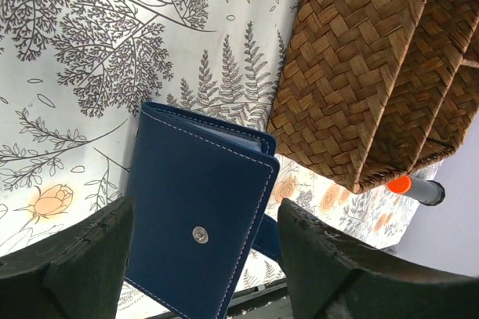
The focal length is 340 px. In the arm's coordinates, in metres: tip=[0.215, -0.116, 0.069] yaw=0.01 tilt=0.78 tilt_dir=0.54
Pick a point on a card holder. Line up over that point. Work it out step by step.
Card holder: pixel (203, 175)
Where the gripper would land: (162, 174)
Offset right in the image ~ 0.011 m
Offset up in the image ~ 0.004 m
Image right, in the arm's axes = (cos(yaw), sin(yaw)) = (cos(0.01), sin(0.01)) = (1.000, 0.010)
Image up, in the arm's axes = (-sin(yaw), cos(yaw)) = (-0.010, 1.000)
Move = offset right * image right + offset up * image up = 0.011 * (1.000, 0.010) + 0.004 * (-0.010, 1.000) = (0.011, 0.004) m
Goal = tip + move = (0.215, -0.116) + (0.011, 0.004) = (0.226, -0.112) m
Distance to move = sqrt(0.011**2 + 0.004**2) = 0.012 m
Lined up before moving (within 0.02 m)? 0.012 < 0.02, so yes
